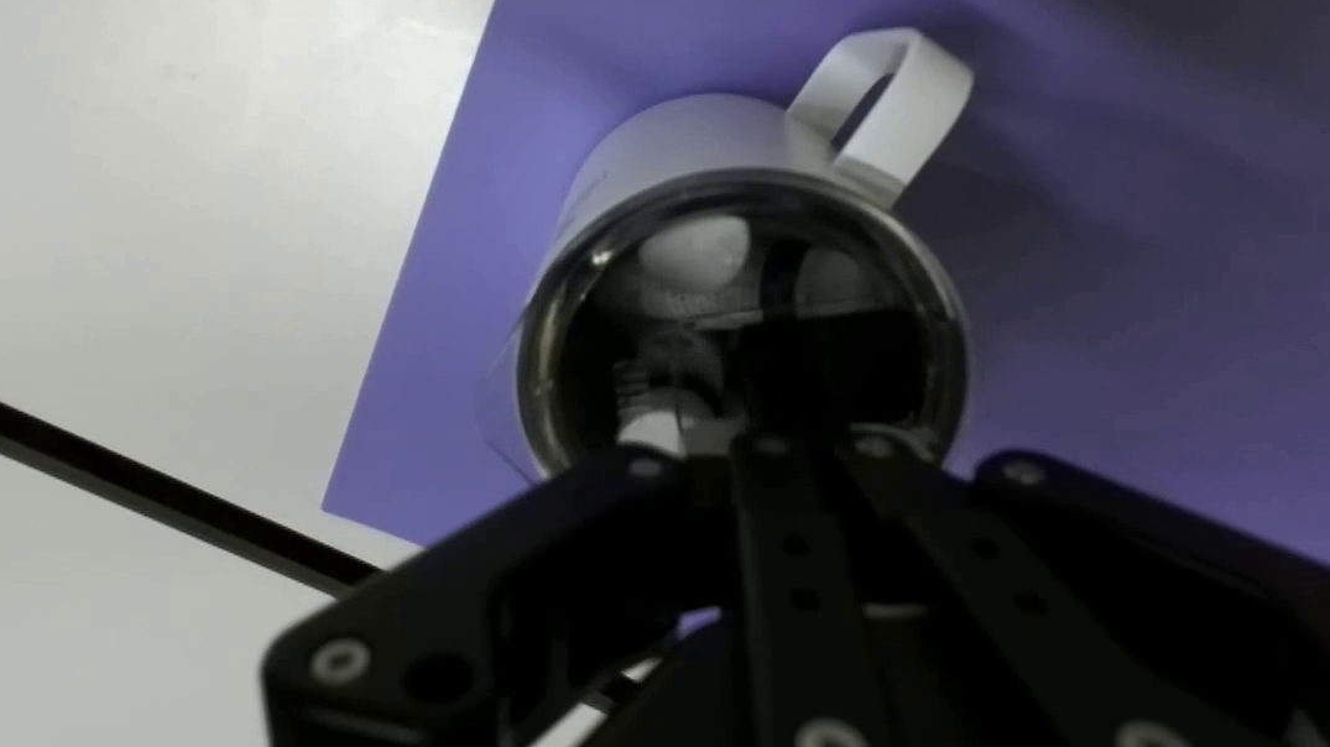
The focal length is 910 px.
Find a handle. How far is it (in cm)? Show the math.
Position in the image: (905, 126)
Opposite edges: (835, 163), (928, 39)
Apparent size = √((928 - 835)² + (163 - 39)²) = 155 px
Real size ≈ 2.9 cm
Distance from the camera = focal length × real size / apparent size = 910 × 2.9 / 155 = 17.0 cm
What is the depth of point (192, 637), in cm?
32.9
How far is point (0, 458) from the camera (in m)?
0.30
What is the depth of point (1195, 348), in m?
0.26
